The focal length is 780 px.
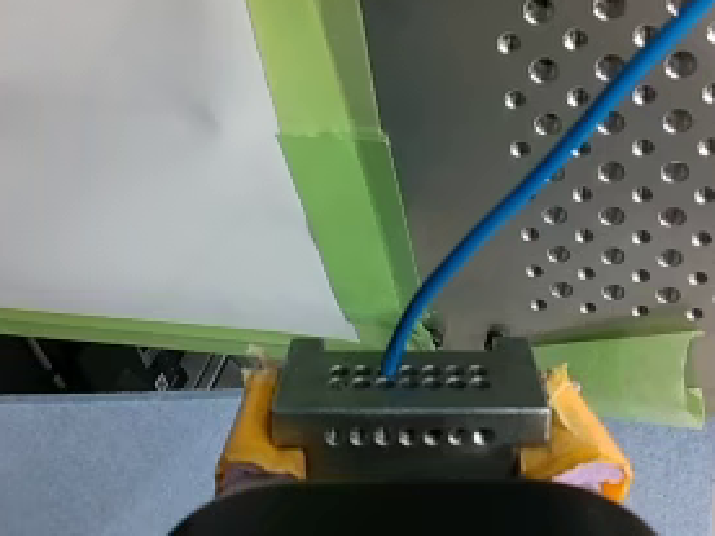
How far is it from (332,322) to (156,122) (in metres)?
0.125

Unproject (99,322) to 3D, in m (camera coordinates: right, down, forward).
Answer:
(-0.146, 0.031, 0.452)

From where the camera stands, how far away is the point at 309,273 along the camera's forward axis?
14.03 inches

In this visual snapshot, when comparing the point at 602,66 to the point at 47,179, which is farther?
the point at 47,179

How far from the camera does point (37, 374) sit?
854 millimetres

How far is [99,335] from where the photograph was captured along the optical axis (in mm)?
463

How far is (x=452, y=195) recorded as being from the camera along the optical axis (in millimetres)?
295

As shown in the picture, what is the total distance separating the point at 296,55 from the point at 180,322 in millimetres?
201

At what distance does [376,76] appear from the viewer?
26.7 cm

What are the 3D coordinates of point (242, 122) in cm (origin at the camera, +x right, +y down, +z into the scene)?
(-4.4, -5.5, 30.0)

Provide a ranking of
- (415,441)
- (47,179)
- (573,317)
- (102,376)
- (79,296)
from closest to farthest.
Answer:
(415,441) < (573,317) < (47,179) < (79,296) < (102,376)

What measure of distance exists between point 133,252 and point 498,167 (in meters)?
0.196

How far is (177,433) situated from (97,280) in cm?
9.4

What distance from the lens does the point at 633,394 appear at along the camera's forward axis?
32.8 cm

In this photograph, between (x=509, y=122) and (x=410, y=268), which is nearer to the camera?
(x=509, y=122)

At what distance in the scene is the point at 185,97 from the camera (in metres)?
0.301

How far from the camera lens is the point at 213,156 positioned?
31.9cm
